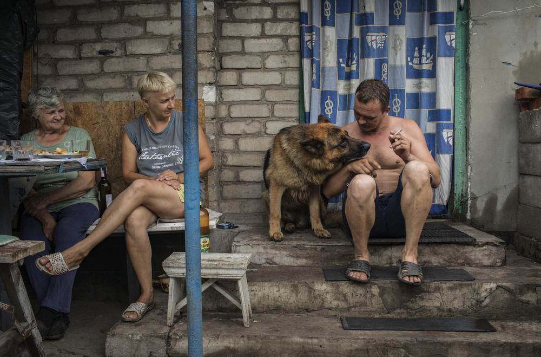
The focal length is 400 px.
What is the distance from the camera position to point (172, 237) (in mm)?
3943

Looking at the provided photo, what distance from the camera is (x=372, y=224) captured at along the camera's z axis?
279 cm

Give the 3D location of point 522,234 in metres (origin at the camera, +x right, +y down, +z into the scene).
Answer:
(2.42, 0.54, 3.84)

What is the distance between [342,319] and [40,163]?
6.84 feet

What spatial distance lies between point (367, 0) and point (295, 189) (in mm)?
2005

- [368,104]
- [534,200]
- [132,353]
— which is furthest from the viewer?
[534,200]

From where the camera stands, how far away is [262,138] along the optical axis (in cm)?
413

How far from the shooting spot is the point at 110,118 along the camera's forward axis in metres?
3.95

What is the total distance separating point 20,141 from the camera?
2547 mm

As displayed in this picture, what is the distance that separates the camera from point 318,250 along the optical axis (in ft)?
10.3

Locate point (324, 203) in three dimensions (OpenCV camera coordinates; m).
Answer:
(0.51, 0.23, 3.74)

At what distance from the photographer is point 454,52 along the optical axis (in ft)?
12.5

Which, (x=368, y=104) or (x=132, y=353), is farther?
(x=368, y=104)

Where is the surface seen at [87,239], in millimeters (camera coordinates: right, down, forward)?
(-1173, 391, 2564)

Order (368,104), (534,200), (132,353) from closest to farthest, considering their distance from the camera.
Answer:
(132,353) → (368,104) → (534,200)

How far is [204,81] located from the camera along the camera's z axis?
387 centimetres

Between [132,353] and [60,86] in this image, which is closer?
[132,353]

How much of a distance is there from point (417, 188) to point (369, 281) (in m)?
0.71

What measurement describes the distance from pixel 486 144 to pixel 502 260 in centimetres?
134

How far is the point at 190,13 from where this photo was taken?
1.39 metres

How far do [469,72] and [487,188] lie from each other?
1149mm

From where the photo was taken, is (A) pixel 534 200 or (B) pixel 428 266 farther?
(A) pixel 534 200

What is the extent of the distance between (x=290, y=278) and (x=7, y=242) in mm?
1741
